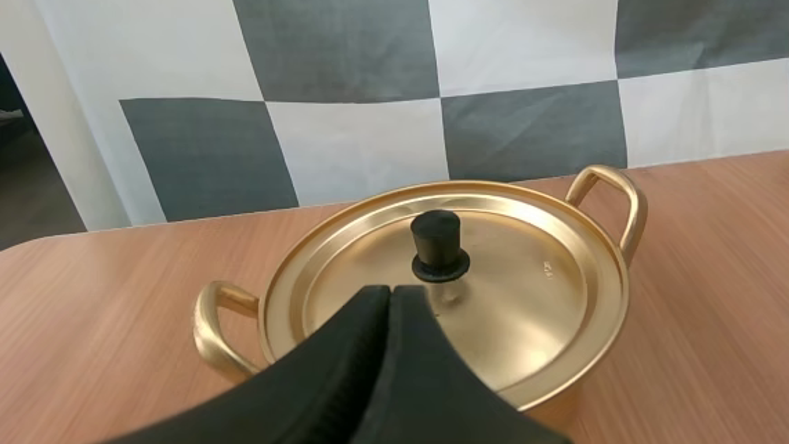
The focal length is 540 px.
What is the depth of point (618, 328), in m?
0.217
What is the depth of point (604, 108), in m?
0.469
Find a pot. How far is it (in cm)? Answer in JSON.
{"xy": [527, 280], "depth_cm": 25.2}
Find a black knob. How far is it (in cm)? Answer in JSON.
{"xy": [440, 262], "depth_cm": 24.4}
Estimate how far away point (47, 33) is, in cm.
46.2
